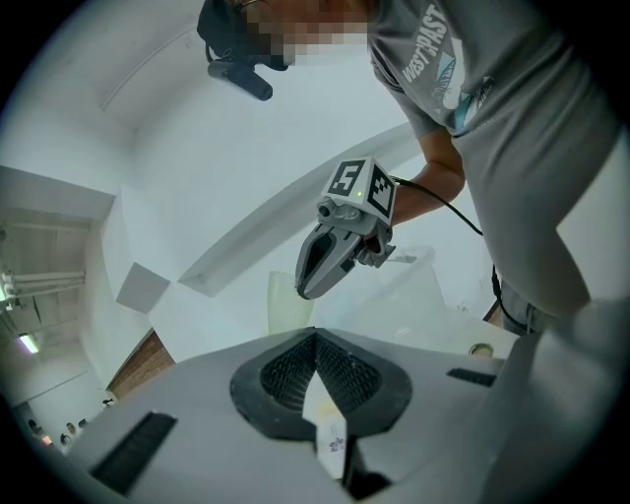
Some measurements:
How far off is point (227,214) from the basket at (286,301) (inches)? About 20.9 in, straight-line.
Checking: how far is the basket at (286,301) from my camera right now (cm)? Depth: 18.2 cm.
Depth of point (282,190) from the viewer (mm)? About 555 mm.
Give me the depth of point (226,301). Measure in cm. That's 72.2 cm.
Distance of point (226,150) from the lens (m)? About 0.510 m from the camera.
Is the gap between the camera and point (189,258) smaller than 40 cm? no
